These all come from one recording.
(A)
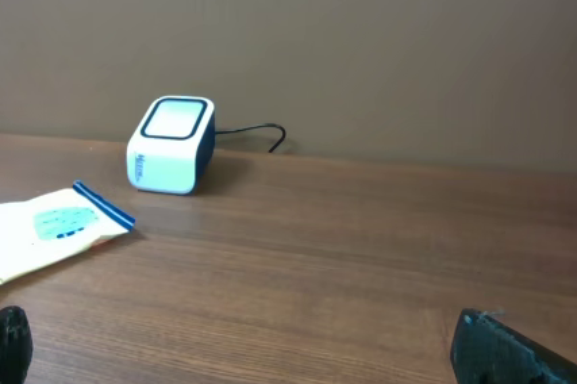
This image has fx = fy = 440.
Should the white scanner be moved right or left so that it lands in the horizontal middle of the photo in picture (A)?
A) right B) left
A)
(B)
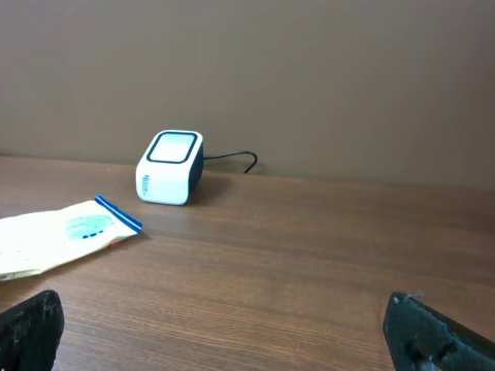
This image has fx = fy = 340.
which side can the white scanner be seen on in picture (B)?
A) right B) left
B)
